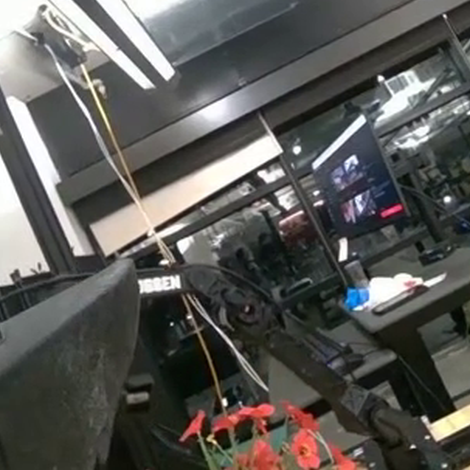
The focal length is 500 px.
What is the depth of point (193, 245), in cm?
367.1
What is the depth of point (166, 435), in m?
0.869
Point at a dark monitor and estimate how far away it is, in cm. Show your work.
Pixel: (351, 169)
Endpoints: (337, 138), (375, 228)
Size in the image = sqrt((375 - 337)**2 + (228 - 138)**2) = 98 px
Actual size ~ 30.7 cm
Depth = focal length * actual size / size in the image = 500 * 30.7 / 98 = 156.6 cm
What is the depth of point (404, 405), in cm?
126.0
